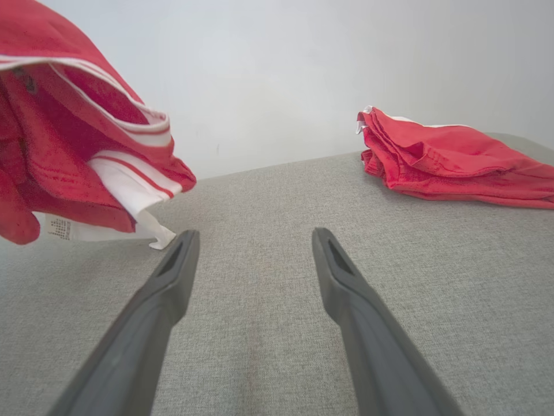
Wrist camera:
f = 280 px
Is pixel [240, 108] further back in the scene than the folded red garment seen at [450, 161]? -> Yes.
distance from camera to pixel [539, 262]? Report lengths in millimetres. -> 191 millimetres.
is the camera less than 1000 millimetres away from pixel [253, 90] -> Yes.
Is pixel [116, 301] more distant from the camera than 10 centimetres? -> Yes.
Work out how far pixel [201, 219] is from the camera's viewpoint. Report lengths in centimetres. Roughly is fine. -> 30 centimetres.
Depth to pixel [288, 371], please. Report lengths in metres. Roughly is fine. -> 0.15 metres.
